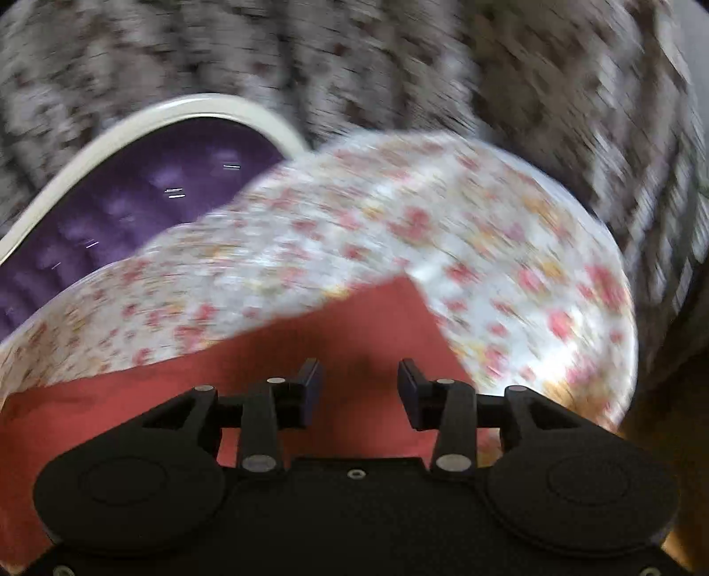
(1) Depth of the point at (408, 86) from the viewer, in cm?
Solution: About 49.6 centimeters from the camera.
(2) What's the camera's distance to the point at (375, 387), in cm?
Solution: Looks like 21.9 centimeters.
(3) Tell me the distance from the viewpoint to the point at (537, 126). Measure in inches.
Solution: Looks like 15.4 inches.
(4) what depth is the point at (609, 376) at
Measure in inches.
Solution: The depth is 7.2 inches.
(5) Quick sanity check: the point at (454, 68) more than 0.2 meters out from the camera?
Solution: yes
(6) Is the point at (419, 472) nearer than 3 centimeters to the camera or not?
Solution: no
